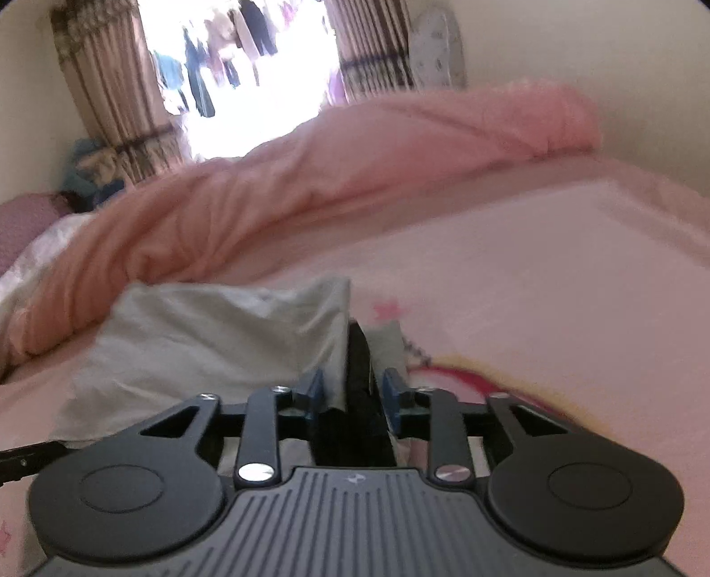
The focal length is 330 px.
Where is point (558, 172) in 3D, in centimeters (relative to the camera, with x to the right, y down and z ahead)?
(30.4, -17.7, 41.0)

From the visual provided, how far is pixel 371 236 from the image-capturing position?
388mm

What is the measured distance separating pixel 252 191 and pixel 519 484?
1.798 ft

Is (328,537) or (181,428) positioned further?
(181,428)

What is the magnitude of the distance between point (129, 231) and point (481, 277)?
55.3cm

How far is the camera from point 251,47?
7.006 ft

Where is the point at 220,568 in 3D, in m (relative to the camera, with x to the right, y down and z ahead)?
(-0.019, 0.039, 0.031)

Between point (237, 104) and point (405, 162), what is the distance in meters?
2.81

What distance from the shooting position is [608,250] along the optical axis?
0.24 meters

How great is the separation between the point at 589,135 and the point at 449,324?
0.56 m

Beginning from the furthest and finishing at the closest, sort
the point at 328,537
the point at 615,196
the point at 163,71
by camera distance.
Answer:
the point at 163,71
the point at 615,196
the point at 328,537

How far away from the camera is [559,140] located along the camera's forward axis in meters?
0.49

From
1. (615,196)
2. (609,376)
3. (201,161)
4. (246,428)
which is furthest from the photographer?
(201,161)

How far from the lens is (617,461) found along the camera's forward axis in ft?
0.15

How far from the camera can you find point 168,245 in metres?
0.49

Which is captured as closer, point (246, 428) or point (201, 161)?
point (246, 428)

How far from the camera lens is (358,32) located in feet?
5.52

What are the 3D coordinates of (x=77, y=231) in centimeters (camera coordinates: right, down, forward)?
(-54.1, -11.7, 47.3)

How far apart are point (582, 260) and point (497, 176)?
257mm

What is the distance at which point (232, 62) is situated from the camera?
2.32 meters

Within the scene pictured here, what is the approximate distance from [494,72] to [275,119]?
186.0 centimetres

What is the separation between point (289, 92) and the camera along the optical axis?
96.89 inches

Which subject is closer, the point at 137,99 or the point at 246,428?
the point at 246,428
